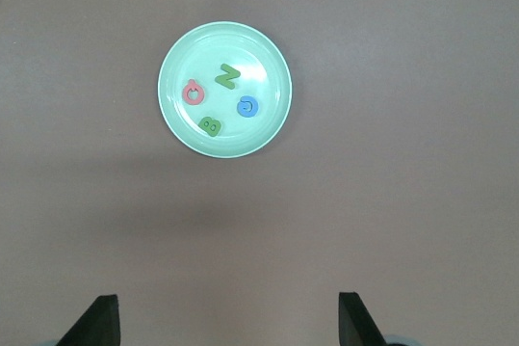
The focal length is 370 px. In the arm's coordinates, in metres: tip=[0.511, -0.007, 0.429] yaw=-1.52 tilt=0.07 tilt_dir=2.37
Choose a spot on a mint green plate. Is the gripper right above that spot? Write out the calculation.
Mint green plate: pixel (224, 85)
Where the gripper would land: (258, 157)
Gap right in the image ~ -0.049 m
Gap up in the image ~ 0.112 m
Image right, in the arm's axes = (cos(yaw), sin(yaw)) = (cos(-1.52), sin(-1.52)) = (0.051, -0.999)
Image up, in the arm's axes = (-sin(yaw), cos(yaw)) = (0.999, 0.051)
Move = gap right * image right + gap up * image up = -0.049 * (0.051, -0.999) + 0.112 * (0.999, 0.051) = (0.109, 0.055) m
New position = tip + move = (0.511, -0.007) + (0.109, 0.055) = (0.620, 0.048) m
Distance to move = sqrt(0.109**2 + 0.055**2) = 0.122 m
Lined up (within 0.02 m)? 0.122 >= 0.02, so no
